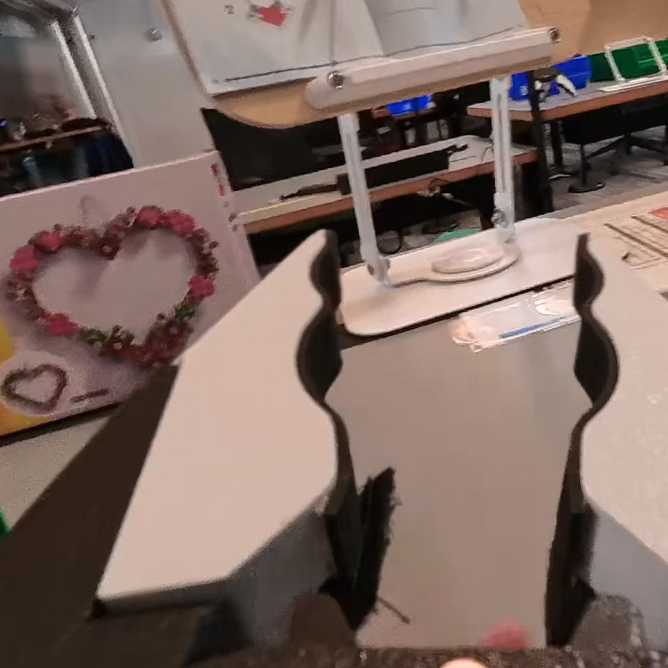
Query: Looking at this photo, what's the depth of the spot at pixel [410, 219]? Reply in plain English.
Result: The spot at pixel [410, 219] sits 173.5 cm from the camera.
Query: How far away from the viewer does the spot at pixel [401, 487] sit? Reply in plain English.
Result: The spot at pixel [401, 487] has a depth from the camera of 25.5 cm.
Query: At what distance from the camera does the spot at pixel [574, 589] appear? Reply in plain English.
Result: The distance from the camera to the spot at pixel [574, 589] is 17.9 cm.
